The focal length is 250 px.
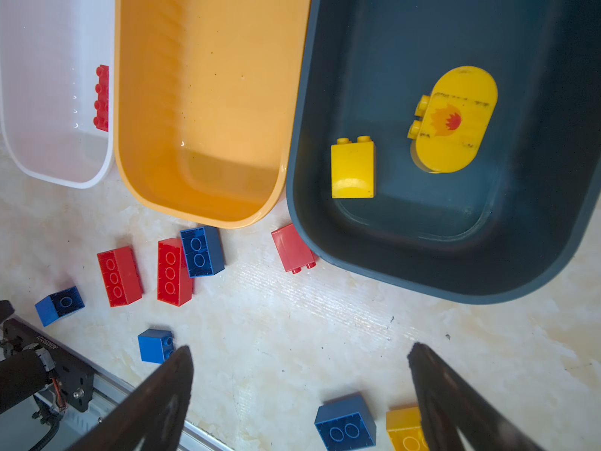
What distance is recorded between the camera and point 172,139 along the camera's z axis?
0.265 metres

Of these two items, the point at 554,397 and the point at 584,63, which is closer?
the point at 584,63

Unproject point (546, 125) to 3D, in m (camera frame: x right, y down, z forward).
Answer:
(0.162, -0.062, 0.164)

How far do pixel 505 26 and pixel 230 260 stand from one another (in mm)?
296

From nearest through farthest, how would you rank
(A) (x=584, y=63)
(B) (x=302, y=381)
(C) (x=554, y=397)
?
(A) (x=584, y=63), (C) (x=554, y=397), (B) (x=302, y=381)

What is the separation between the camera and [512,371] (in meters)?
0.207

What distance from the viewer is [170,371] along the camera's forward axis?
81 millimetres

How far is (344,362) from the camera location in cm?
25.2

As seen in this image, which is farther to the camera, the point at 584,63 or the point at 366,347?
the point at 366,347

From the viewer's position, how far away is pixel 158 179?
244mm

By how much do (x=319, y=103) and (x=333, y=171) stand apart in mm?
47

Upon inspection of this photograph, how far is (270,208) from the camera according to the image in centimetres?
18.0

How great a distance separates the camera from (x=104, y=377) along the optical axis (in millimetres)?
380

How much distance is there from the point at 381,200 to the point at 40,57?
0.396 metres

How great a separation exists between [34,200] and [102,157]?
0.163 m

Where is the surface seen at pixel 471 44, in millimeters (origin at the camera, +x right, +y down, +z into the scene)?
(125, -124, 179)

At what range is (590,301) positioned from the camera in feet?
0.604
